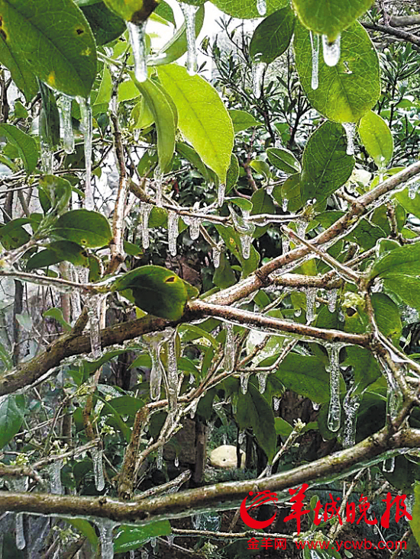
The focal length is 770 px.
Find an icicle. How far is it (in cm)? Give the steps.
Location: (87, 149)
Edges: (85, 99), (89, 209)
Size in pixels = sqrt((89 - 85)**2 + (209 - 99)**2) = 110 px
Actual size ~ 7.8 cm
Depth = focal length * actual size / size in pixels = 770 * 7.8 / 110 = 54.6 cm
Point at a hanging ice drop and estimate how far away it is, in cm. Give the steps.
Location: (190, 36)
Edges: (189, 4), (192, 75)
Size in pixels = sqrt((192 - 189)**2 + (75 - 4)**2) = 71 px
Actual size ~ 4.4 cm
Depth = focal length * actual size / size in pixels = 770 * 4.4 / 71 = 47.7 cm
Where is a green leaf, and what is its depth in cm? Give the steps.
Location: (201, 117)
Edges: (172, 64), (225, 178)
Size in pixels = sqrt((225 - 172)**2 + (178 - 64)**2) = 126 px
Actual size ~ 9.7 cm
Depth = focal length * actual size / size in pixels = 770 * 9.7 / 126 = 59.3 cm
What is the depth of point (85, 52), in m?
0.447
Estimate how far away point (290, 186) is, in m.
0.775
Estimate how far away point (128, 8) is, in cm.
39.0
